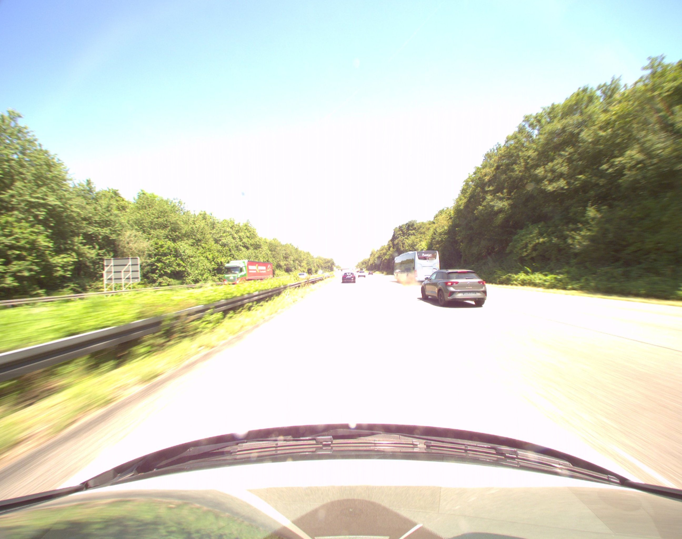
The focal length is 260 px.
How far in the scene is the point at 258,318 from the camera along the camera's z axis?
25.8 feet

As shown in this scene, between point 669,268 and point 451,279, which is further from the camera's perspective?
point 669,268

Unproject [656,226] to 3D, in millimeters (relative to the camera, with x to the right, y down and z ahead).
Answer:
(17584, -2311, 14446)

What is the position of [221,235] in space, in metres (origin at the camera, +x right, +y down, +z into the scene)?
(-29.97, -7.79, 61.69)

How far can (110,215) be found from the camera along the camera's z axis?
105ft

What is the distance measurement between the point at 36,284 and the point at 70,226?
8.67m

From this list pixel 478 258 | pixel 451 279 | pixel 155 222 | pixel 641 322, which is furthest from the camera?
pixel 155 222

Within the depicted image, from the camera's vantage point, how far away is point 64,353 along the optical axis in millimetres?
3217

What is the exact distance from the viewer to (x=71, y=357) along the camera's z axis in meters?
3.27

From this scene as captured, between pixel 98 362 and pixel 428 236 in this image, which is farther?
pixel 428 236

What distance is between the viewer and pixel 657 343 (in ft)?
16.4

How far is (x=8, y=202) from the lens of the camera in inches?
879

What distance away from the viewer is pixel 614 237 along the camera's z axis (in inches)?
631

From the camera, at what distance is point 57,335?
10.6 ft

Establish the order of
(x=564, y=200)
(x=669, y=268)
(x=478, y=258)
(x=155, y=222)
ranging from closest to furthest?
(x=669, y=268)
(x=564, y=200)
(x=478, y=258)
(x=155, y=222)

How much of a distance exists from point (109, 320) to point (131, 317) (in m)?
0.33

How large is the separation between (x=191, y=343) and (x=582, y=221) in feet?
87.9

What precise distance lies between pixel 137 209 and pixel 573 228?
55893 mm

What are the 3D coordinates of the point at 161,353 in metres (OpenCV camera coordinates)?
(-3.46, 1.59, 4.79)

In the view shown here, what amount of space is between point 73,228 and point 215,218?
130 feet

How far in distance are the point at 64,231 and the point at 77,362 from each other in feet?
114

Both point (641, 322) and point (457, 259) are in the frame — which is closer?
point (641, 322)

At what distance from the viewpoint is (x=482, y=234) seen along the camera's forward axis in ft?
116
